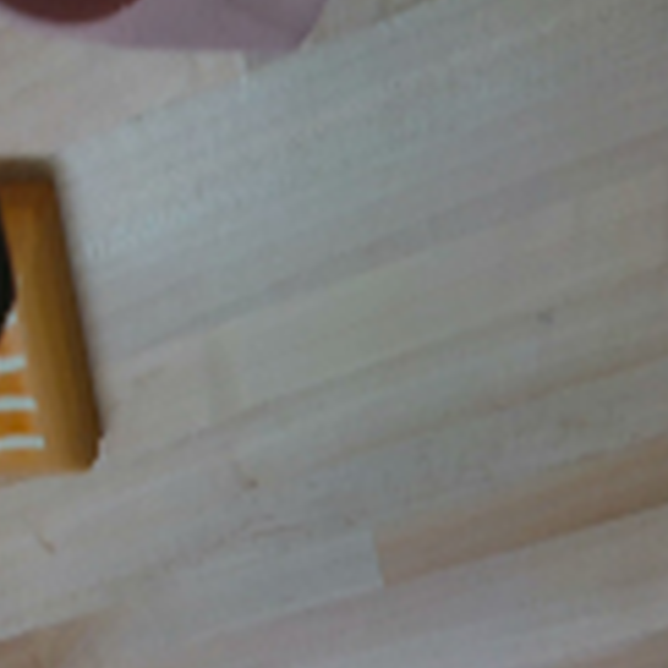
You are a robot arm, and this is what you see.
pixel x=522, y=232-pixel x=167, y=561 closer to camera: Pixel x=522, y=232
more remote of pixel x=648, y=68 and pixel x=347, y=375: Pixel x=347, y=375
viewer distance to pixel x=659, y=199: 266 mm
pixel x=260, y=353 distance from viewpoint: 292 mm
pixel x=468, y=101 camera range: 249 mm
